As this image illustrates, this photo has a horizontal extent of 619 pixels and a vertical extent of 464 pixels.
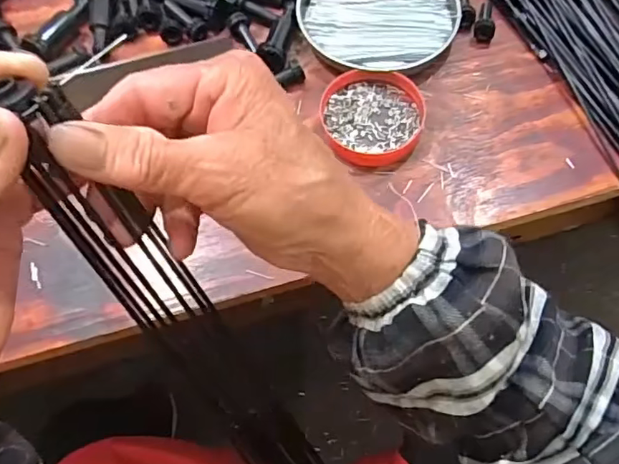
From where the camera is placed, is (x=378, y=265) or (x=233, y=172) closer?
(x=233, y=172)

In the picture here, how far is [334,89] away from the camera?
0.441 metres

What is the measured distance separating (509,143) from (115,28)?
337 mm

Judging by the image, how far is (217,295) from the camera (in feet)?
1.253

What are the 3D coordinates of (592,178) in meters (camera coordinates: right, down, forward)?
(0.222, -0.042, 0.394)

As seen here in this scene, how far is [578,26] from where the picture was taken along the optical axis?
44.6 centimetres

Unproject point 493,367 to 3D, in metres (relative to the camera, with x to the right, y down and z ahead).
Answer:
(0.081, 0.059, 0.219)

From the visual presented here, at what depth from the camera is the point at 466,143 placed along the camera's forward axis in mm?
419

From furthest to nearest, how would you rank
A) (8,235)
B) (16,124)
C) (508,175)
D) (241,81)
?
(508,175), (8,235), (241,81), (16,124)

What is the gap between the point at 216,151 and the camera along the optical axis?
210 mm

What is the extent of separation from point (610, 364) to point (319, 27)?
354 mm

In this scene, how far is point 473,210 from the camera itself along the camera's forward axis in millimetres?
390

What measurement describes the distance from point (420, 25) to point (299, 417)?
1.542 feet

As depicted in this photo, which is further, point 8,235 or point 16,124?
point 8,235

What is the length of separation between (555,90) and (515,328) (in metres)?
0.294

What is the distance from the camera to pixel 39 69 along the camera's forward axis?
0.213m

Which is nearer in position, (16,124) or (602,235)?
(16,124)

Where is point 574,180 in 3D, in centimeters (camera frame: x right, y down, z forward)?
(20.9, -4.0, 39.6)

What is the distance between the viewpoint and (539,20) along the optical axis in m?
0.452

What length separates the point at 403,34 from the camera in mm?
458

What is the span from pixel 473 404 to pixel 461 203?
0.652ft

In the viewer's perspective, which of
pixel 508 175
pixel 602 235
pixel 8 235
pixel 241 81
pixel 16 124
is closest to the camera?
pixel 16 124

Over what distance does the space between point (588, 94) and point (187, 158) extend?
361mm
